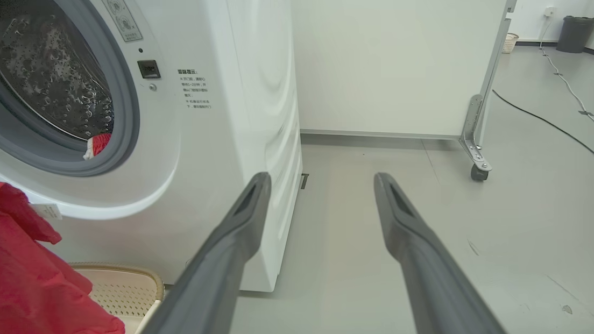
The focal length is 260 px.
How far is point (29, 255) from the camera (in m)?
0.307
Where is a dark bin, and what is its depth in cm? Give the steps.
Pixel: (578, 25)
Endpoints: (561, 30), (589, 37)
Apparent size = sqrt((589 - 561)^2 + (37 - 30)^2) = 29 px
Real size: about 39.3 cm
Distance from the camera = focal length * real size / apparent size = 260 * 39.3 / 29 = 352.3 cm
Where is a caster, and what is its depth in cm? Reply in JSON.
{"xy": [478, 176], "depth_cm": 81.3}
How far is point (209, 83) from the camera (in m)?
0.296
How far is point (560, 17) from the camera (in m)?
3.790
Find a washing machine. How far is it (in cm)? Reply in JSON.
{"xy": [133, 50], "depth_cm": 30.1}
